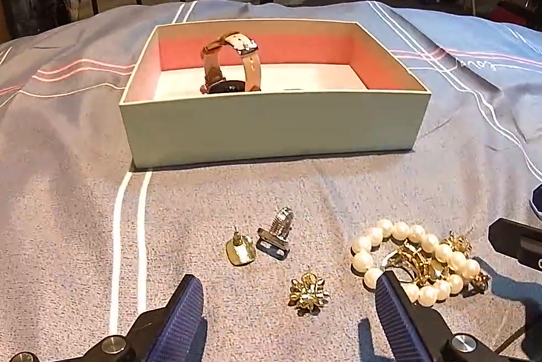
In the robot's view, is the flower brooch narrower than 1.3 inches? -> Yes
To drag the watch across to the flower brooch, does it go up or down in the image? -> Down
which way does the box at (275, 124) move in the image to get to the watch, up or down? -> Up
